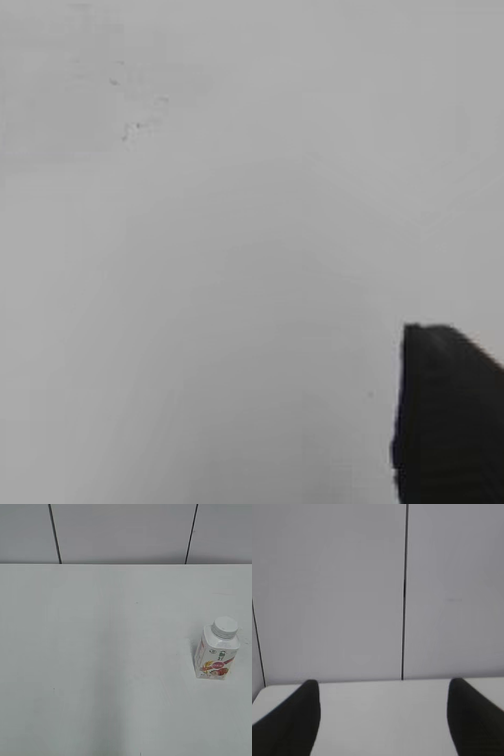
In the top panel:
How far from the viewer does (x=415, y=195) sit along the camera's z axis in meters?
0.440

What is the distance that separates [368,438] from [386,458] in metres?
0.010

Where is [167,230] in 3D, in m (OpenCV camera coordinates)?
(-0.039, -0.010, 0.418)

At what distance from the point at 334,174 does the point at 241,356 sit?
0.110m

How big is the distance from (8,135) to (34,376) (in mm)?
133

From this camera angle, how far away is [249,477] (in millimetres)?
356

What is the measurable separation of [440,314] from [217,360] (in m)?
0.100

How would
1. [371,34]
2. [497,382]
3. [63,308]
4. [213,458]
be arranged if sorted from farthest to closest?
[371,34]
[63,308]
[213,458]
[497,382]

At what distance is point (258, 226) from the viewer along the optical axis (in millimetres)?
423

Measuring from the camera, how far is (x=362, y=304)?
40.3cm

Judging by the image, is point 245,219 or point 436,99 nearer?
point 245,219

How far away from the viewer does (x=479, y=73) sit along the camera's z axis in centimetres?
49.0

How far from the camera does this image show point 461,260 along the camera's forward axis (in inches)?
16.59

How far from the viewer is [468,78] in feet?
1.596

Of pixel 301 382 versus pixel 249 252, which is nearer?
pixel 301 382

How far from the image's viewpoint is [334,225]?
42.7 cm

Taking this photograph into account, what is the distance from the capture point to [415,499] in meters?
0.118

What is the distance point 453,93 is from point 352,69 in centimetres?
5.3

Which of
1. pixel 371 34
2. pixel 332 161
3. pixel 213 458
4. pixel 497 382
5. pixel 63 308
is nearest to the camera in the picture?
pixel 497 382

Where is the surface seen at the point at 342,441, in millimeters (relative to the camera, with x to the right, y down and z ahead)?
(35, 75, 368)

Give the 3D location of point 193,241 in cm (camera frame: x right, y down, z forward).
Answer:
(-2.7, -0.5, 41.5)

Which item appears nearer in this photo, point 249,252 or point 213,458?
point 213,458

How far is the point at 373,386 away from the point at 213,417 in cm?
6.7
